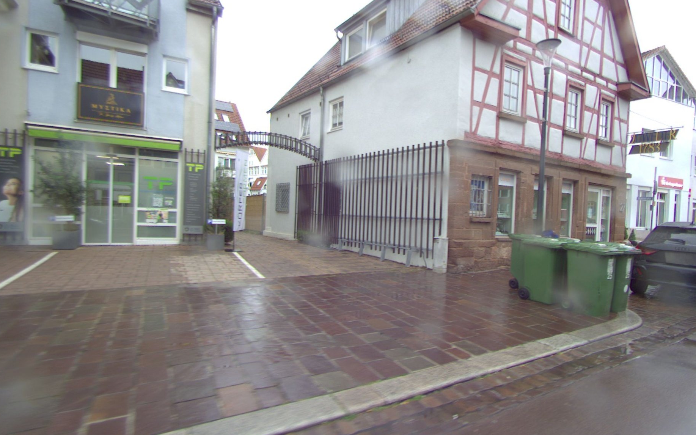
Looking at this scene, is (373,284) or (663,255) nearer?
(663,255)

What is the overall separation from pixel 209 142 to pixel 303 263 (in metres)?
5.68

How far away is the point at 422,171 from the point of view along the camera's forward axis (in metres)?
9.44

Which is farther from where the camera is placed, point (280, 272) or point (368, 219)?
point (368, 219)

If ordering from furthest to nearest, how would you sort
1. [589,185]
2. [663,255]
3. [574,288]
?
[589,185] → [663,255] → [574,288]

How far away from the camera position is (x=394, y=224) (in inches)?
413

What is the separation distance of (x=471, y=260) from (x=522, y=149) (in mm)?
3407

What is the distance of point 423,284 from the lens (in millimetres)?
9354

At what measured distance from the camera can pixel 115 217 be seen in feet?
37.2

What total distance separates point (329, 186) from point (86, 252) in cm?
707

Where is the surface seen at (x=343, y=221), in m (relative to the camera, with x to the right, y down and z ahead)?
(-0.16, 0.13, 12.30)

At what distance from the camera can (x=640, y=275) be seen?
23.3ft

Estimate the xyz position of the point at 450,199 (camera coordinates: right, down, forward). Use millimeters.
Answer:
(2478, -422, 8954)

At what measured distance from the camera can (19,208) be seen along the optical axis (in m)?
10.1

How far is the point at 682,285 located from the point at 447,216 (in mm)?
4533

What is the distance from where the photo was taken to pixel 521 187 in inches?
404

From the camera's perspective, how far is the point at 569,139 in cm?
1143

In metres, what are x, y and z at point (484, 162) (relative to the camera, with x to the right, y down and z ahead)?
(3.51, -1.35, 9.48)

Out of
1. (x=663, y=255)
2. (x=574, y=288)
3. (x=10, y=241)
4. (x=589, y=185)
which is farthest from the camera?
(x=589, y=185)

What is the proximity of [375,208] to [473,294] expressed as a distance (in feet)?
12.0

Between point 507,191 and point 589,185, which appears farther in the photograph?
point 589,185

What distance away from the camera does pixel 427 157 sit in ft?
30.9

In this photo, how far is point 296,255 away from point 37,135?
303 inches
